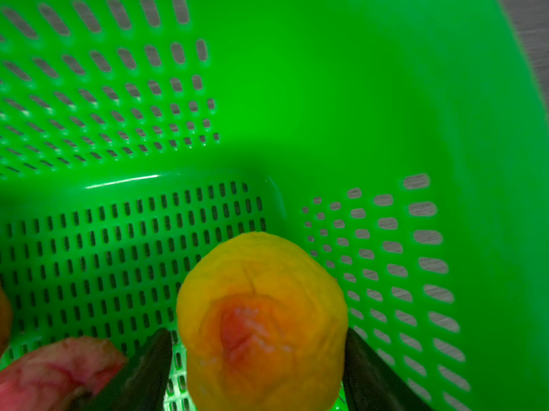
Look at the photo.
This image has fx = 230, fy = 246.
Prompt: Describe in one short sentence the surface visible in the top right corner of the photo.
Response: It is a plain grey surface.

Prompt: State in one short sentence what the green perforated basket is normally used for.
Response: It is normally used for holding or carrying things.

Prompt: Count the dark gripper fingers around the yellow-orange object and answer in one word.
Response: Two

Prompt: Which sits closer to the camera, the point at x=342, y=357 or the green perforated basket at x=476, y=106, in this frame?
Response: The green perforated basket at x=476, y=106.

